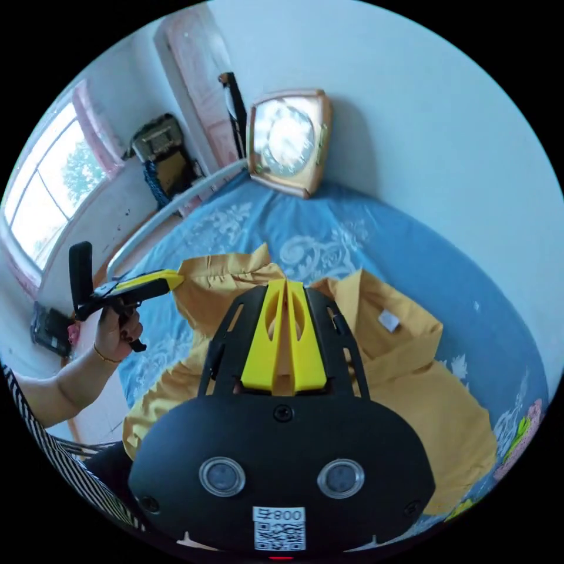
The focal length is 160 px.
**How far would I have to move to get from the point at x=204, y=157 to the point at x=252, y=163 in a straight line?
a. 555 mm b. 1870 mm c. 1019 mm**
c

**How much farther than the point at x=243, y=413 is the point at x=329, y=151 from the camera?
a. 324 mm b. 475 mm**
a

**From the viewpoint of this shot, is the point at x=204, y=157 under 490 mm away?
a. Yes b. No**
b

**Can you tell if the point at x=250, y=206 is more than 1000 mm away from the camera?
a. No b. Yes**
a

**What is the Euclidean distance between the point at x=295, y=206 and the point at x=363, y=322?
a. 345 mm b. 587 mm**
a

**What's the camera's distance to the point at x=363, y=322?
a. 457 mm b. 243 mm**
b

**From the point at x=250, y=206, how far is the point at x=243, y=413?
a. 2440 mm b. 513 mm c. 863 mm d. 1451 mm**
b

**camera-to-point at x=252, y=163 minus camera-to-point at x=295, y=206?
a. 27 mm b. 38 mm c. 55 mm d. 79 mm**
d

